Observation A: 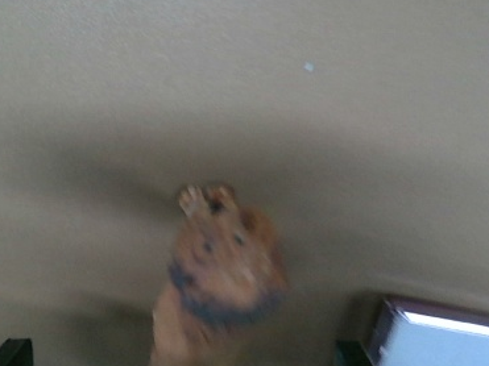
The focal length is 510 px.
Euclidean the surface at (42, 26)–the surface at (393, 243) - 164 mm
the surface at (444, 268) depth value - 224 mm
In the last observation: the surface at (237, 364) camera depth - 225 mm
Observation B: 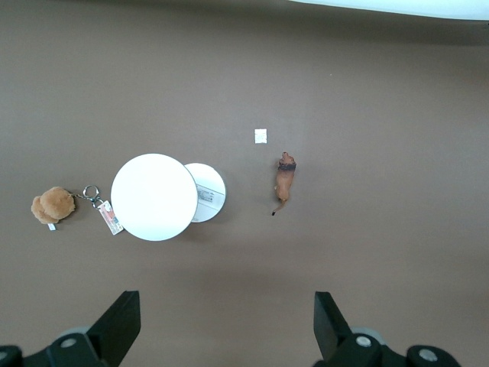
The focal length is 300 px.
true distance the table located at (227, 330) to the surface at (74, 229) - 388 mm
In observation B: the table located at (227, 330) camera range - 631 mm
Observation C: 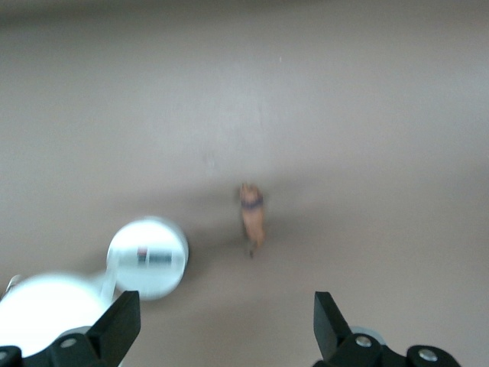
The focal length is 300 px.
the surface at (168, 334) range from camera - 506 mm
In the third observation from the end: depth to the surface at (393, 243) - 218 mm
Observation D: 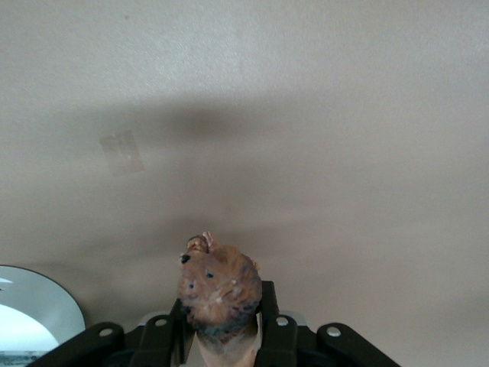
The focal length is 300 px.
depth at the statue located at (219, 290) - 114 mm
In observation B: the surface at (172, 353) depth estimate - 631 mm
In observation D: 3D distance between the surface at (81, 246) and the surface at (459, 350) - 397 mm
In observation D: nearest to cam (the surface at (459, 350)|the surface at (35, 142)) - The surface at (35, 142)
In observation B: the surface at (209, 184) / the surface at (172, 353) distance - 375 mm
